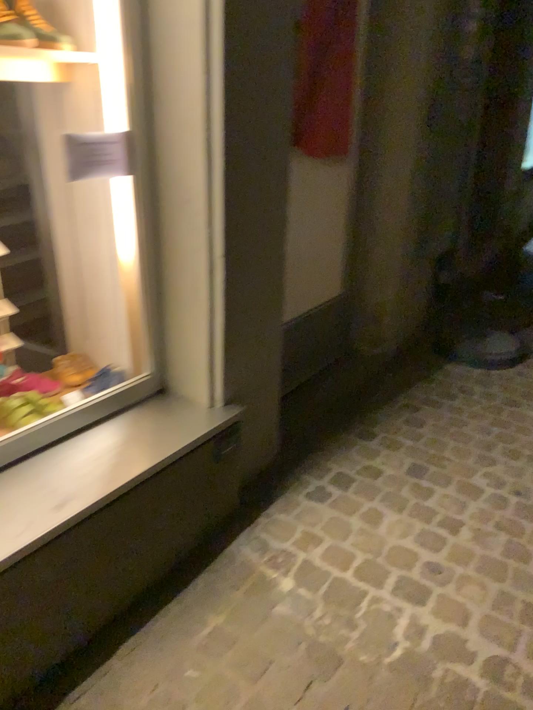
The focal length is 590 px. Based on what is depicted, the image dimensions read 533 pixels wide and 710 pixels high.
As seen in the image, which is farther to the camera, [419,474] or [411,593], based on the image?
[419,474]

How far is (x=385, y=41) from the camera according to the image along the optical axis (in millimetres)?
2627

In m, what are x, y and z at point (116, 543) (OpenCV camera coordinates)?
(-0.39, 0.52, 1.54)

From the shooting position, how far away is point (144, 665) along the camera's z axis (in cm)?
148

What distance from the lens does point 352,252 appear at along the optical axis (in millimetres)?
3037

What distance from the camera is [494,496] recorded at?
6.71 feet

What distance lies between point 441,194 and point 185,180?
1.70 metres

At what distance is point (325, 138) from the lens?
1.83 m

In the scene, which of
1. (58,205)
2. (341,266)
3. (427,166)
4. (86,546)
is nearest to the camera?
(86,546)

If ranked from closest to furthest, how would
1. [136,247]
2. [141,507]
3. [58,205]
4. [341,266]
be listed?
1. [141,507]
2. [136,247]
3. [58,205]
4. [341,266]

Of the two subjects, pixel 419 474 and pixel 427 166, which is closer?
pixel 419 474

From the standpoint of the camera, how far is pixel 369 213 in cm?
286

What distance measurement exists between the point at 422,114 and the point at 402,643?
222 centimetres

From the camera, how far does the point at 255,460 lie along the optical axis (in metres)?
2.15

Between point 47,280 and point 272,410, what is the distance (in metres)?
0.93

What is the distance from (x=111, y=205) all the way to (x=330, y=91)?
30.9 inches

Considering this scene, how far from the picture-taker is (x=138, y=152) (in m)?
1.66

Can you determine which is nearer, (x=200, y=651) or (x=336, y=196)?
(x=200, y=651)

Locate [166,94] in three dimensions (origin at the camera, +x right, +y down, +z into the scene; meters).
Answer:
(-0.27, -0.68, 1.58)

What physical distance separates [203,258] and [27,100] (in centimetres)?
80

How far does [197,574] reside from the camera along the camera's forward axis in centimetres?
175

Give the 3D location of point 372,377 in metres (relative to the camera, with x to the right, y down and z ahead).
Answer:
(0.53, 0.15, 2.93)

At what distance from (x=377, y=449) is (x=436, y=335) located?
1.18 meters
